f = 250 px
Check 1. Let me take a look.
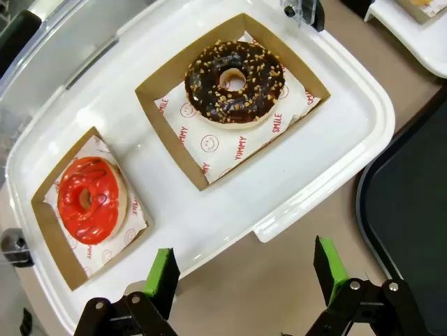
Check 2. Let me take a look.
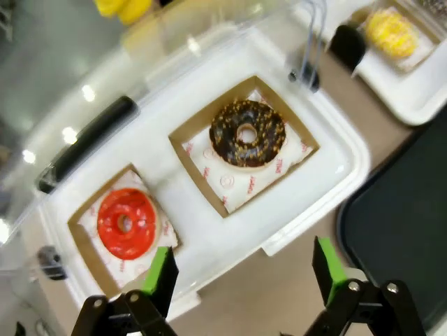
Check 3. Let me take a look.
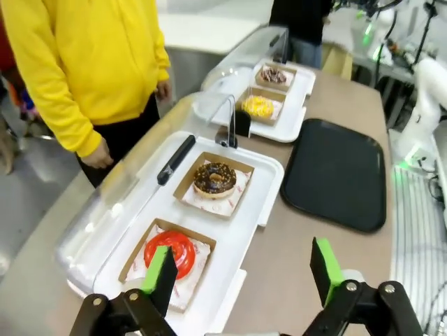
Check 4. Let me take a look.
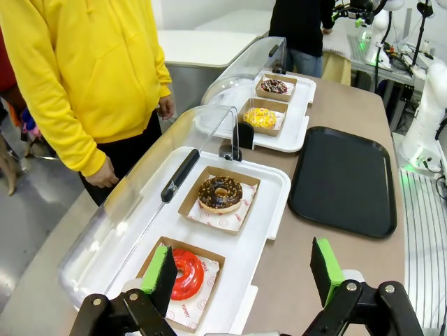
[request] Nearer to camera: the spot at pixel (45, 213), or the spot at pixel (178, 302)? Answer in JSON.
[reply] {"result": "spot at pixel (178, 302)"}
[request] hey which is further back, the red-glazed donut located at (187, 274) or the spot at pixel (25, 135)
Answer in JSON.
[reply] {"result": "spot at pixel (25, 135)"}
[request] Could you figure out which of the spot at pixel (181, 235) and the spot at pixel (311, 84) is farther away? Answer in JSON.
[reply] {"result": "spot at pixel (311, 84)"}
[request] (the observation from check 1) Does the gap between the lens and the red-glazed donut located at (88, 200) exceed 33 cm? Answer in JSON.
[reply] {"result": false}
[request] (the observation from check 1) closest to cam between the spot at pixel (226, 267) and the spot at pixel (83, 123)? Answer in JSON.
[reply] {"result": "spot at pixel (226, 267)"}
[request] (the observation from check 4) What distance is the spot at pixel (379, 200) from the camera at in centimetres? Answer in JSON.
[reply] {"result_cm": 53.3}
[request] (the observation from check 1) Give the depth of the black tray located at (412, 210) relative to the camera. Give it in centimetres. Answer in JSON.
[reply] {"result_cm": 20.2}
